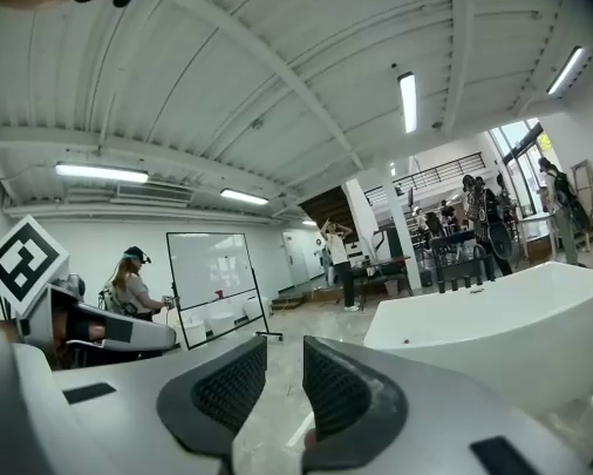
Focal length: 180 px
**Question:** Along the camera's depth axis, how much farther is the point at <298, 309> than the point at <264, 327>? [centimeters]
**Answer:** 91

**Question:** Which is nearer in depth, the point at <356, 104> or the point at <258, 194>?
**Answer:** point at <356, 104>

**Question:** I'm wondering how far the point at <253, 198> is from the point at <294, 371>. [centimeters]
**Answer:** 311

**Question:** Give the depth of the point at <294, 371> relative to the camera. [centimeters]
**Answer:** 149

